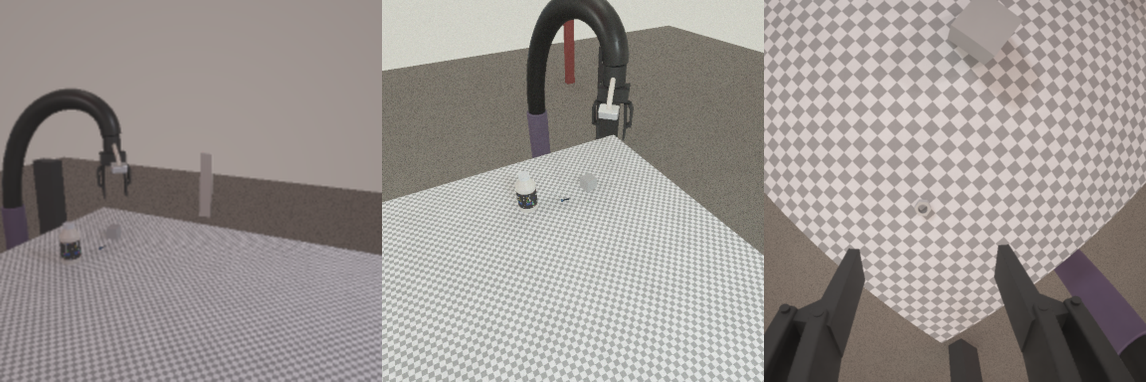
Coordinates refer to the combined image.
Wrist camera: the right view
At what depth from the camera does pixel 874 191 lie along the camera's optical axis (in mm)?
219

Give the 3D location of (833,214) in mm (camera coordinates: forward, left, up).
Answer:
(221, 113, -22)

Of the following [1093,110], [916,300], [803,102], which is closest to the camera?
[803,102]

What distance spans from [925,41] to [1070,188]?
7.38 inches

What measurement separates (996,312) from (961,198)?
1311 millimetres

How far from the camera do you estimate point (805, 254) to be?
1117mm

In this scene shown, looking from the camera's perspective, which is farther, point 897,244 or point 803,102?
point 897,244

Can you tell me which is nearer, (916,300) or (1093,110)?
(1093,110)

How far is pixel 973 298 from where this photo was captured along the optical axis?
0.27 m

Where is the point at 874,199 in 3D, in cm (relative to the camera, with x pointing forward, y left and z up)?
(22.1, 7.2, -0.7)

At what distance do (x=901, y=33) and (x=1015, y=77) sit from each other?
10.3 centimetres

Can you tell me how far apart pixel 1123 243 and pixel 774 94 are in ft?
5.42

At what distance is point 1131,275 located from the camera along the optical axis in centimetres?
138.1

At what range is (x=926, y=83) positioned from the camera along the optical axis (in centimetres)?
19.5

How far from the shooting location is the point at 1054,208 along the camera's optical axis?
0.24 meters

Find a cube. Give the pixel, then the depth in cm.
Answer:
[983,28], 15.2 cm

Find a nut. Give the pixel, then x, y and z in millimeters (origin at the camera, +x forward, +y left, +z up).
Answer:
(921, 212), at (224, 29, -19)

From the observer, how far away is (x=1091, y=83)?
0.21 metres

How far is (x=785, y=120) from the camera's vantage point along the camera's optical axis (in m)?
0.19
